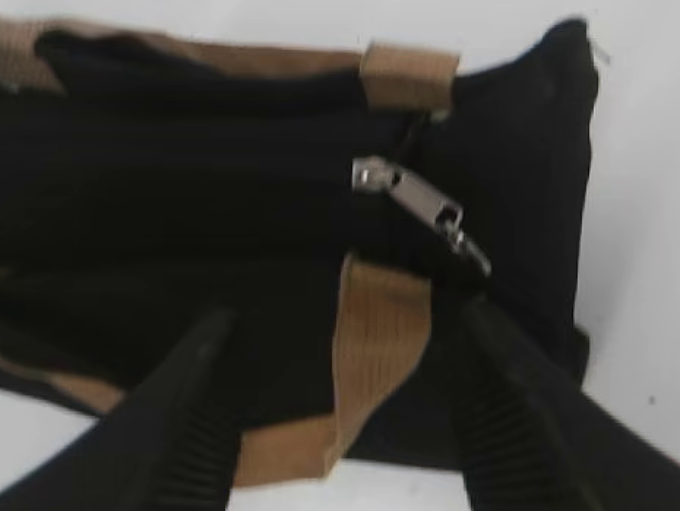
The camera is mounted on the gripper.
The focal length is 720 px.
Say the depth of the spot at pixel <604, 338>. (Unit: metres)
0.317 m
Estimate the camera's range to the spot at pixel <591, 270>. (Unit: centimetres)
32.6 cm
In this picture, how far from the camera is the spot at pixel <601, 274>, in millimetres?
324 mm
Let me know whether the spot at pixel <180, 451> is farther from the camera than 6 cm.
Yep
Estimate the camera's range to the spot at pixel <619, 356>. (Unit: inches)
12.4 in
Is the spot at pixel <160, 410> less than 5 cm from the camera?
Nope
